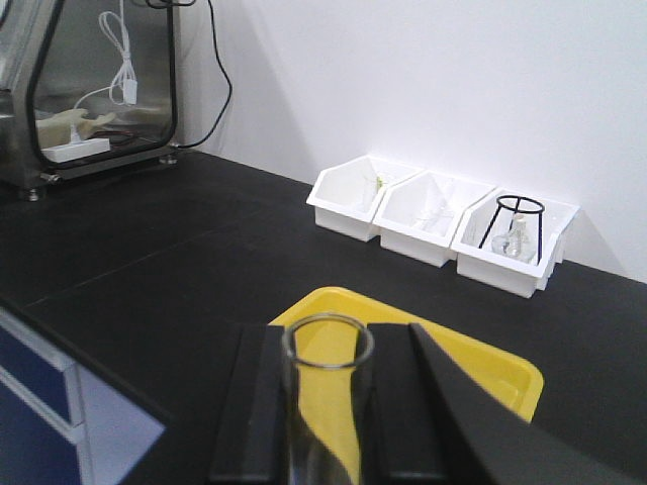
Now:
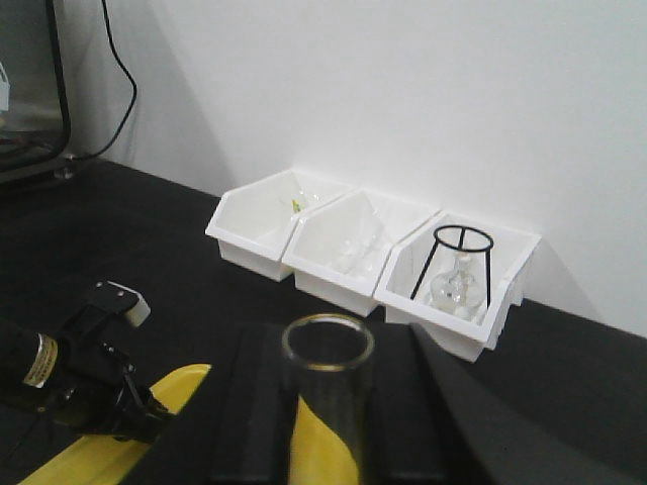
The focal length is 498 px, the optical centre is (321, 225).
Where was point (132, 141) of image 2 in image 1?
[222, 134]
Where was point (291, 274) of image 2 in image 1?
[377, 235]
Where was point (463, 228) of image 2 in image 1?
[519, 198]
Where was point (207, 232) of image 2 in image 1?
[309, 202]
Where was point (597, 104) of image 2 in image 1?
[627, 102]
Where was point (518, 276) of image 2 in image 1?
[563, 233]
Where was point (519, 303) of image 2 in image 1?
[560, 261]
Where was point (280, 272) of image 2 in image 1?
[368, 233]
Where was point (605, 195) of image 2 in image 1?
[631, 173]
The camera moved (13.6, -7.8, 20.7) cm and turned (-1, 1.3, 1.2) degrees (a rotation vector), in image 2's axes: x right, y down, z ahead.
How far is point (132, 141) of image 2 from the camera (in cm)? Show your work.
Same point in image 1: (222, 134)
Lens distortion: small
Corrected for the turn = (222, 134) rotated by (1, -1.3, -1.2) degrees = (208, 127)
Parallax in x = 208 − 132 = 76 px
Pixels from centre = 208 − 321 = -113 px
Depth = (focal length × move right − pixels from centre × move ahead) ÷ parallax = (498 × 13.6 − (-113) × 20.7) ÷ 76 = (6772.8 − (-2339.1)) ÷ 76 = 9111.9 ÷ 76 = 119.9 cm
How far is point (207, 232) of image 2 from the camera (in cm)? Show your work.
Same point in image 1: (309, 202)
Lens distortion: small
Corrected for the turn = (309, 202) rotated by (1, -1.3, -1.2) degrees = (297, 194)
Parallax in x = 297 − 207 = 90 px
Pixels from centre = 297 − 321 = -24 px
Depth = (focal length × move right − pixels from centre × move ahead) ÷ parallax = (498 × 13.6 − (-24) × 20.7) ÷ 90 = (6772.8 − (-496.8)) ÷ 90 = 7269.6 ÷ 90 = 80.8 cm
